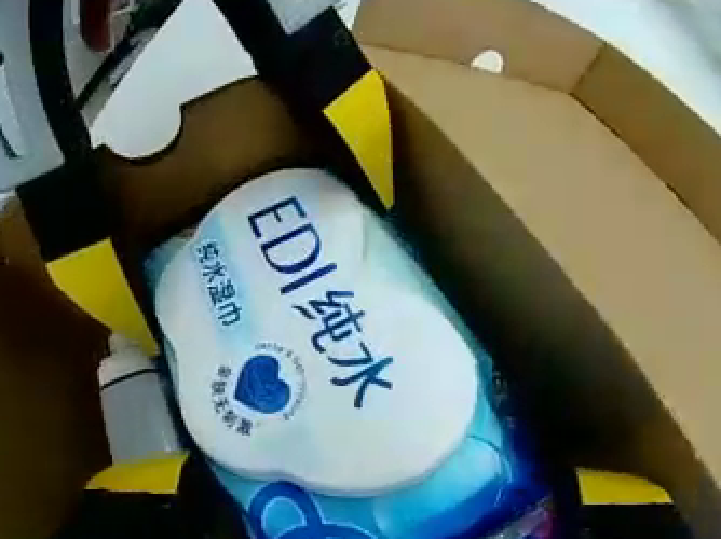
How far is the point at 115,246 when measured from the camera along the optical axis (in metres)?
0.109

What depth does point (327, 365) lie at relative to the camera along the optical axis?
10.9cm

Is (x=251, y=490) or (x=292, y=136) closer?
(x=251, y=490)

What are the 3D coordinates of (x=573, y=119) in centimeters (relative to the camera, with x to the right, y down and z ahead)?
(9.8, -6.9, 18.6)

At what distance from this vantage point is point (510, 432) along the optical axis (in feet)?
0.356

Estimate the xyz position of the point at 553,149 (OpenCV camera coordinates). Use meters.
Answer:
(0.065, -0.040, 0.141)

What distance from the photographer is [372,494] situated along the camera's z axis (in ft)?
0.312

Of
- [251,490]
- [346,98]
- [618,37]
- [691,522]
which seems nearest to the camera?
[691,522]

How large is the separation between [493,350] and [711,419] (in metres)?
0.065

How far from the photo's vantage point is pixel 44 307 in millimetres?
149

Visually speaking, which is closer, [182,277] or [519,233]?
[519,233]

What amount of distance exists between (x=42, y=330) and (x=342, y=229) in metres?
0.121

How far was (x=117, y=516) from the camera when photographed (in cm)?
7.2

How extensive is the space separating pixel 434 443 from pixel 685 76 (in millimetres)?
344

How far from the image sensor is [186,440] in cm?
14.2

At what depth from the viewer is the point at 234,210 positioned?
0.146 meters

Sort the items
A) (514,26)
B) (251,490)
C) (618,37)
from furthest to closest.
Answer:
(618,37) > (514,26) > (251,490)

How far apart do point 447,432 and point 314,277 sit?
0.055 metres

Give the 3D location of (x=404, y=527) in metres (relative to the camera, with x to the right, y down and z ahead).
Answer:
(0.010, 0.062, 0.097)

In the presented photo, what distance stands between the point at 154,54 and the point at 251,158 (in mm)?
261

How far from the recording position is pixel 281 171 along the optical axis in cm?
15.5

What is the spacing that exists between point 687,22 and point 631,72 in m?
0.262

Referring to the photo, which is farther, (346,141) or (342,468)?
(346,141)
